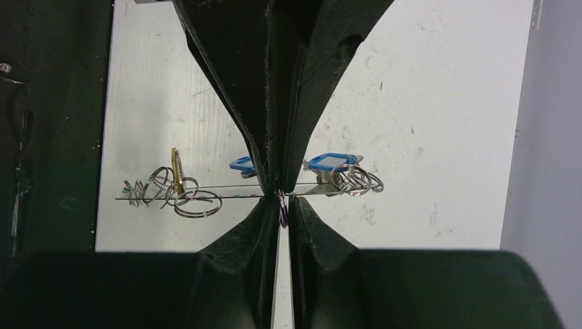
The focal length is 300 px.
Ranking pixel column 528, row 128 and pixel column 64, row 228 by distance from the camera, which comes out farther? The more distant is pixel column 528, row 128.
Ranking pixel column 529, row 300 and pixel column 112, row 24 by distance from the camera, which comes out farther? The more distant is pixel column 112, row 24.
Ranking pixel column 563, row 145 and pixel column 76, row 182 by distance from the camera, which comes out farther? The more distant is pixel column 563, row 145.
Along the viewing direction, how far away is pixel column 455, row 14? Approximately 49.9 centimeters.
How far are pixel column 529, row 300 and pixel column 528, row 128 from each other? ~75.4 centimeters
